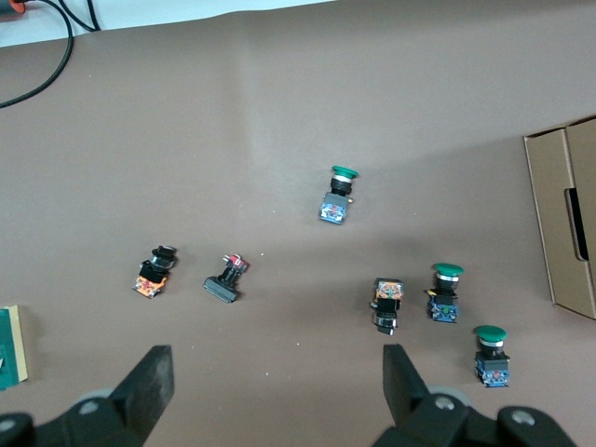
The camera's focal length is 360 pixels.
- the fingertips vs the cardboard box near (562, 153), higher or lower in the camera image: lower
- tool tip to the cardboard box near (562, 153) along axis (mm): 274
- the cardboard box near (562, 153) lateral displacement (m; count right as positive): 0.33
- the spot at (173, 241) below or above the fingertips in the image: above
